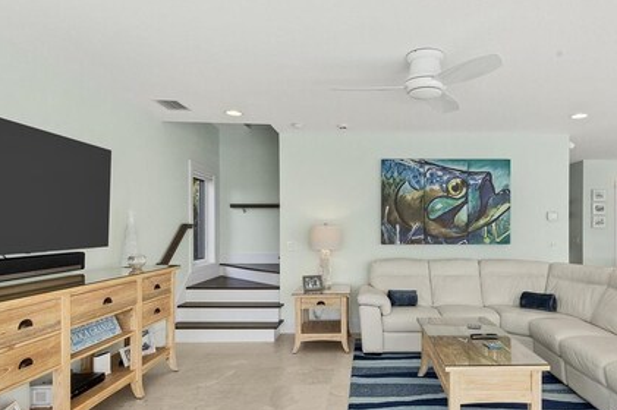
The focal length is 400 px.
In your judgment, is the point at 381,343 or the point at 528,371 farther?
the point at 381,343

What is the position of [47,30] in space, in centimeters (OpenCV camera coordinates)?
(-157, -107, 285)

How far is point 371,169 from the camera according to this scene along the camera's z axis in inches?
204

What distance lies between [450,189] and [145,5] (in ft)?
12.6

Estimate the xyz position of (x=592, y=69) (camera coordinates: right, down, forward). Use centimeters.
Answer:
(218, -104, 284)

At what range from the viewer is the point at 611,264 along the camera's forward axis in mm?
6635

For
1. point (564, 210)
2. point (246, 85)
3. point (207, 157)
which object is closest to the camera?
point (246, 85)

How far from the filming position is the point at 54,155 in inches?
125

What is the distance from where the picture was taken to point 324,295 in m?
4.48

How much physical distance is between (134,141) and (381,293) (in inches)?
120

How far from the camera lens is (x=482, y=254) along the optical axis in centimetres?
500

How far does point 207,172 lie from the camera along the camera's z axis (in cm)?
641

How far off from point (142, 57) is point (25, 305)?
1821 mm

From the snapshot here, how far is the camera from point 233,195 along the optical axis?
22.9 ft

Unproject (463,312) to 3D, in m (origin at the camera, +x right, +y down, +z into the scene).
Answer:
(1.66, 1.14, 4.02)

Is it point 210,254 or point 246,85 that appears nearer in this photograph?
point 246,85

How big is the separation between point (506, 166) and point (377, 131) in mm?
1739

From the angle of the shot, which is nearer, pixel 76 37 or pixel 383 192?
pixel 76 37

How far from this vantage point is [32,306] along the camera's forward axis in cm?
242

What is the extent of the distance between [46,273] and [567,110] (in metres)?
4.75

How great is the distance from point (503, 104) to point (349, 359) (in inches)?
119

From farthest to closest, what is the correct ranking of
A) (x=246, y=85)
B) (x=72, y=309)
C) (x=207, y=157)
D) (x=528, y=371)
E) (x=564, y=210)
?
1. (x=207, y=157)
2. (x=564, y=210)
3. (x=246, y=85)
4. (x=72, y=309)
5. (x=528, y=371)

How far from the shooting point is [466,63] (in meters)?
2.35
